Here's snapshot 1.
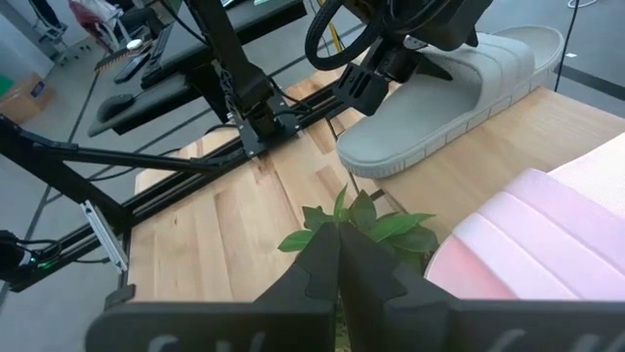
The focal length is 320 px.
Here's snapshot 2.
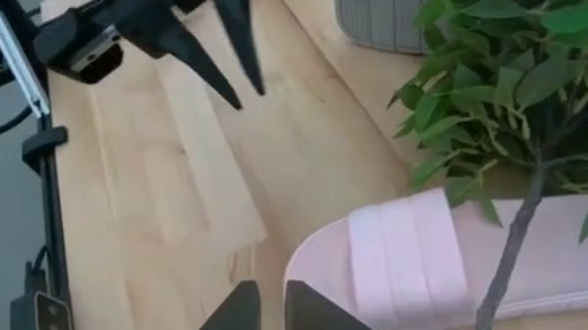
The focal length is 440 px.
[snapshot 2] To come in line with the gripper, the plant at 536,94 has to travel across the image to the left.
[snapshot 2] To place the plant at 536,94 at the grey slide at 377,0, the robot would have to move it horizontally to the left in the image.
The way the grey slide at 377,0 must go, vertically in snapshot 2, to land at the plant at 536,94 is down.
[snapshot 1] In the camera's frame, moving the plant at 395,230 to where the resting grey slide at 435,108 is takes 0.061m right, 0.110m up and 0.077m forward.
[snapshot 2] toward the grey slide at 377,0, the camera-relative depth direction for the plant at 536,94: farther
